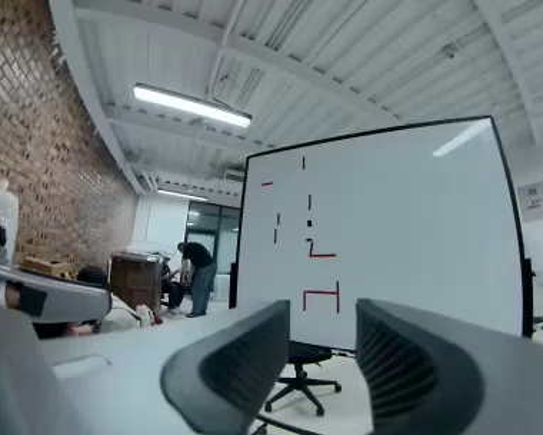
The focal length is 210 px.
Depth reading at the board at pixel x=405, y=213? Tell me briefly. -> The camera is separated from the board at pixel x=405, y=213 by 26.8 in.
Depth reading at point x=476, y=315? Tell me briefly. -> The camera is separated from point x=476, y=315 by 19.0 in.
Depth reading at point x=489, y=95? Tell me briefly. -> The camera is separated from point x=489, y=95 by 57.5 in.
Depth reading at point x=292, y=163? Tell me briefly. -> The camera is separated from point x=292, y=163 by 39.5 in.
